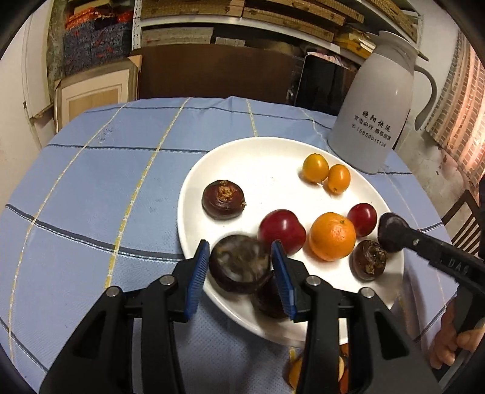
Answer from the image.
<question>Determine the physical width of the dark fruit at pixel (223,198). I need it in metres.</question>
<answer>I'd estimate 0.041 m.</answer>
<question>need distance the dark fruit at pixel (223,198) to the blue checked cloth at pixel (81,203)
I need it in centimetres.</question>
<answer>~18.1 cm</answer>
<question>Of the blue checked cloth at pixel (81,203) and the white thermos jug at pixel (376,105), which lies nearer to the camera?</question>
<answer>It looks like the blue checked cloth is nearer.</answer>
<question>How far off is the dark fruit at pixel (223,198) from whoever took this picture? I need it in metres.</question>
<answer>Depth: 0.169 m.</answer>
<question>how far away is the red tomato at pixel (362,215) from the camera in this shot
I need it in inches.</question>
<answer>It's roughly 6.9 in from the lens.</answer>
